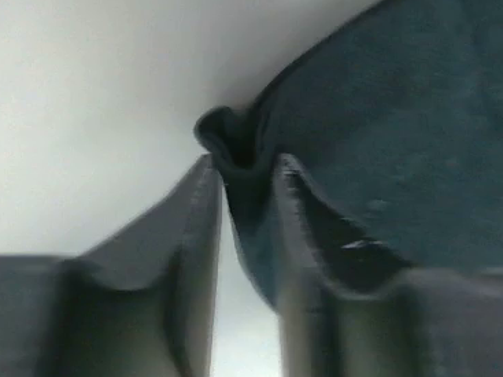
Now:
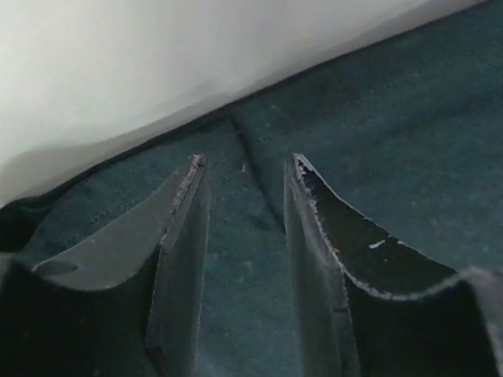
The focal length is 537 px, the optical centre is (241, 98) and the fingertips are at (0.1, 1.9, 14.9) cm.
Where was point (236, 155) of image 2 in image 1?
[455, 17]
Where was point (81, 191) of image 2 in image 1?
[293, 83]
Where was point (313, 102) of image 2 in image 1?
out of view
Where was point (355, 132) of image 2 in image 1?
out of view
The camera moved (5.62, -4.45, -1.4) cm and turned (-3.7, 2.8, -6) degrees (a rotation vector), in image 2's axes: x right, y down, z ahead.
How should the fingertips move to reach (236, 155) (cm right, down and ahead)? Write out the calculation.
Match in image 1: (455, 17)
Lens distortion: small
Corrected for the turn = (455, 17) rotated by (3.7, -2.8, 6) degrees = (436, 4)
Shift in x = 436 − 236 = 200 px
Pixels from centre = 436 − 241 = 195 px
Depth = (focal length × move right − pixels from centre × move ahead) ÷ shift = (537 × 5.62 − 195 × (-1.4)) ÷ 200 = (3017.94 − (-273)) ÷ 200 = 3290.94 ÷ 200 = 16.5 cm
Right of the camera = (x − centre x) × depth ÷ focal length = (236 − 241) × 16.5 ÷ 537 = -0.2 cm
Down from the camera = (y − centre y) × depth ÷ focal length = (155 − 98) × 16.5 ÷ 537 = 1.8 cm
From the fingertips = (right, down, depth) − fingertips = (-0.2, 1.8, 16.5) − (0.1, 1.9, 14.9) = (-0.3, -0.1, 1.6) cm
Between the fingers? maybe
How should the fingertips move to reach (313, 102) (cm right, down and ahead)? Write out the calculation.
Match in image 1: out of view, so can't triangulate
Depth by eye ≈ 16.3 cm
Right of the camera = (x − centre x) × depth ÷ focal length = (313 − 241) × 16.3 ÷ 537 = 2.2 cm
Down from the camera = (y − centre y) × depth ÷ focal length = (102 − 98) × 16.3 ÷ 537 = 0.1 cm
From the fingertips = (right, down, depth) − fingertips = (2.2, 0.1, 16.3) − (0.1, 1.9, 14.9) = (2.1, -1.8, 1.4) cm
Between the fingers? no
